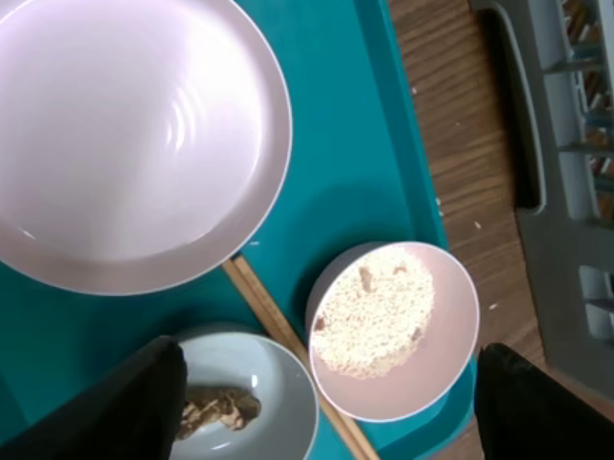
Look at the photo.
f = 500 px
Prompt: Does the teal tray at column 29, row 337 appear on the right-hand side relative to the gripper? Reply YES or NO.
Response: NO

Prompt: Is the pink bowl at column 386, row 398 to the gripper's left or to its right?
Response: right

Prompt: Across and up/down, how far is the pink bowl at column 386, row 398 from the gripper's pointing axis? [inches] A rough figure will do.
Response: 1 inch right and 8 inches down

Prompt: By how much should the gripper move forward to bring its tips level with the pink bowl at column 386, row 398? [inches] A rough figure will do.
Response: 7 inches

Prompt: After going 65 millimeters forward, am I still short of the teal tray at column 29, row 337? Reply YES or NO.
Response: YES

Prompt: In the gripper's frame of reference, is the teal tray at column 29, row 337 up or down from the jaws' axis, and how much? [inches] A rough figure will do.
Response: 5 inches down

